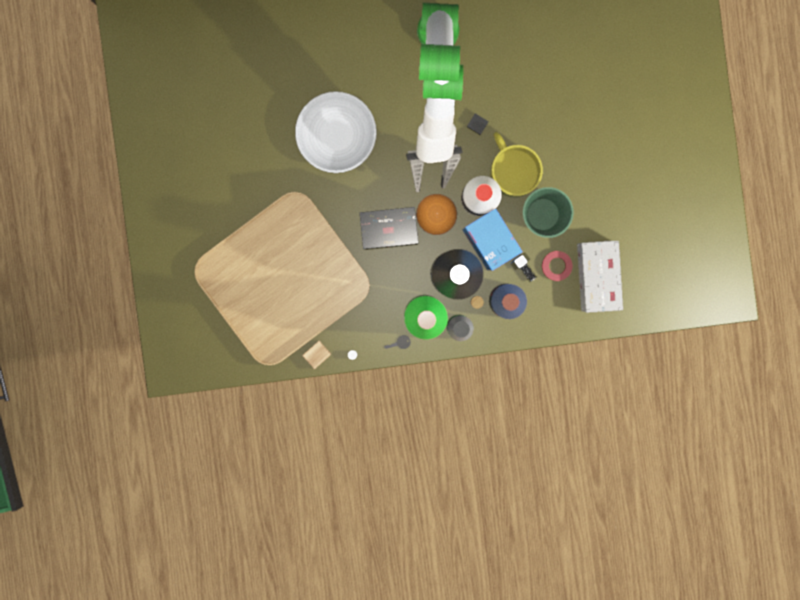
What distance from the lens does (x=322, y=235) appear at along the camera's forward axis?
114.61 inches

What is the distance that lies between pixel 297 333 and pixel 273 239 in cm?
18.2

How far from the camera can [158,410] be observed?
3737 millimetres

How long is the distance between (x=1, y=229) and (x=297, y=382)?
2.623 feet

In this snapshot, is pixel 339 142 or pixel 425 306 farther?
pixel 339 142

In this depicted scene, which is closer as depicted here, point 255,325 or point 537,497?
point 255,325

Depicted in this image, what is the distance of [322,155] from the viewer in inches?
114.19

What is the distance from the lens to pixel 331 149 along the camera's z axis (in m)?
2.907

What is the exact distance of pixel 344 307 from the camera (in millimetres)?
2914

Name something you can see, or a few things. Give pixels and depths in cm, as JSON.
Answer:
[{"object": "block", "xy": [477, 124], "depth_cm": 289.1}]

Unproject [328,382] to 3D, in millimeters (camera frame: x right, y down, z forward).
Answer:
(-172, 198, 3735)

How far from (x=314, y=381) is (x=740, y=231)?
1222mm

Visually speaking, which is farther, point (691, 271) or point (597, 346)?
point (597, 346)

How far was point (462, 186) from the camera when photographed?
291.2cm

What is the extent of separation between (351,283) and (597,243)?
46.4 centimetres

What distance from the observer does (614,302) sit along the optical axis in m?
2.838

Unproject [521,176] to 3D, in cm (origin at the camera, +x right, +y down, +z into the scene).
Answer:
(22.7, -23.1, 290.7)

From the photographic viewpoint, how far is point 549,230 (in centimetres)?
288.6
